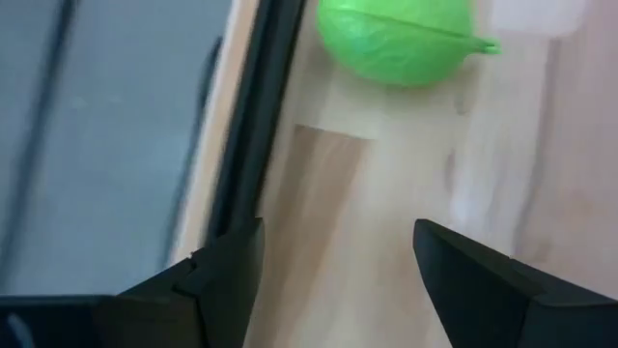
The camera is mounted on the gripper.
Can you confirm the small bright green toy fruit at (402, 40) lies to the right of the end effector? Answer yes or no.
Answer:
Yes
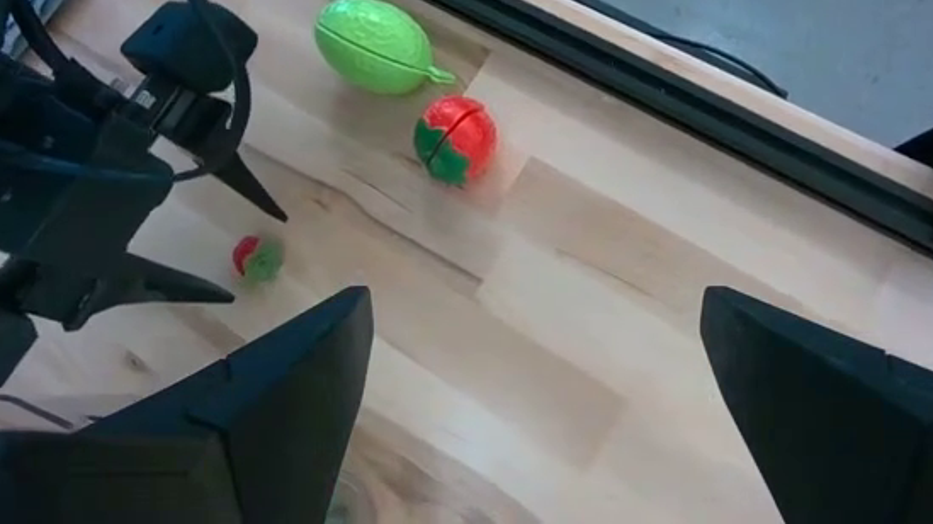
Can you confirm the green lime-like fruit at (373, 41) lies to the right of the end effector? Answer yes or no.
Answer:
No
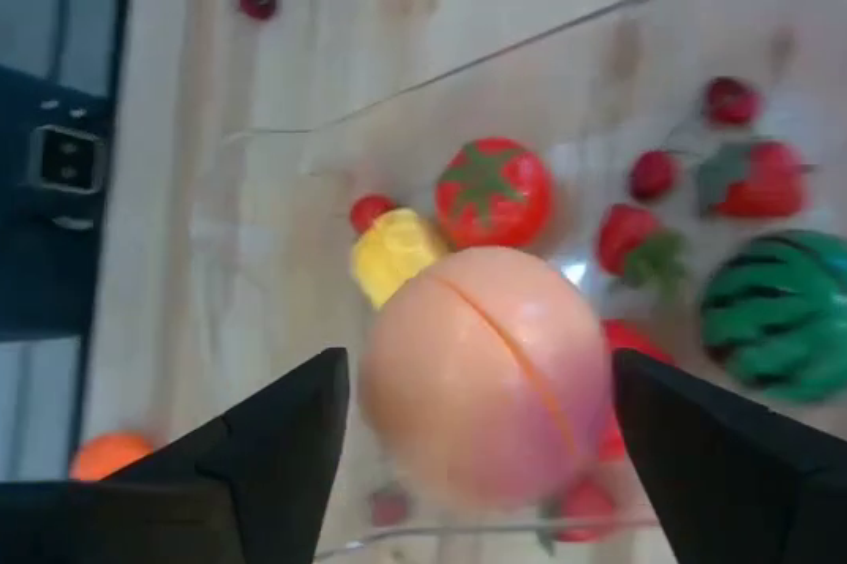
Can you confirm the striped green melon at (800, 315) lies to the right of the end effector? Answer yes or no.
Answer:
Yes
